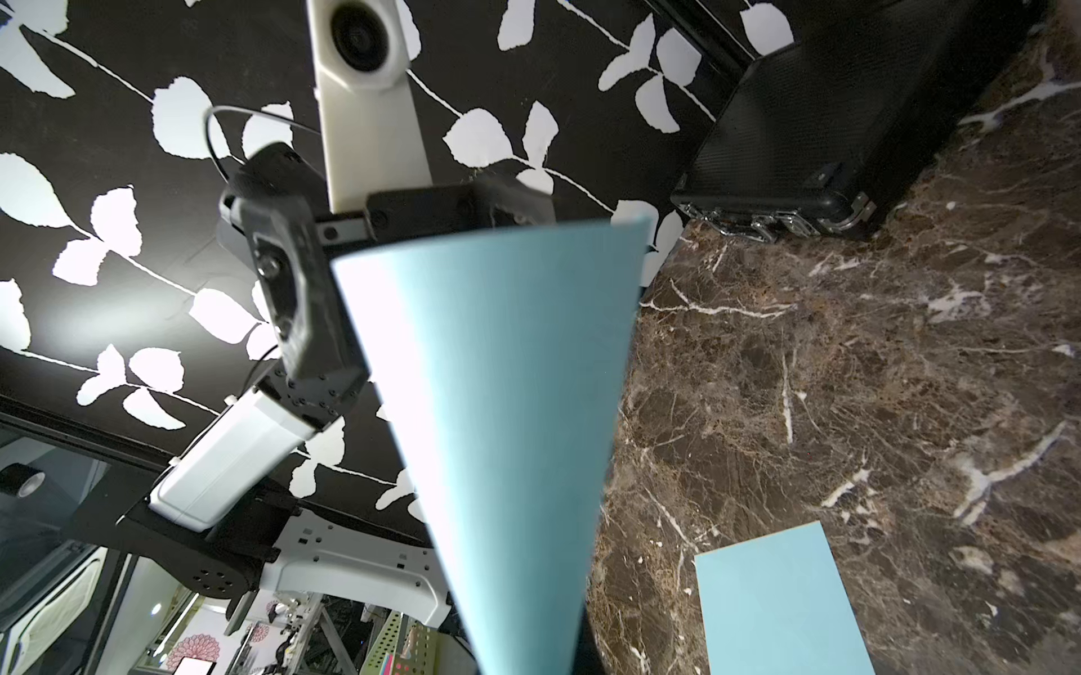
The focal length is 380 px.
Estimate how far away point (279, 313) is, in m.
0.169
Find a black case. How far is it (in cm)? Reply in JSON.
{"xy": [842, 111], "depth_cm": 34.9}
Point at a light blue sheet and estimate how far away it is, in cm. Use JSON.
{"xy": [778, 620], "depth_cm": 27.8}
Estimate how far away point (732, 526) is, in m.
0.340
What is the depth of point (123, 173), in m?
0.535
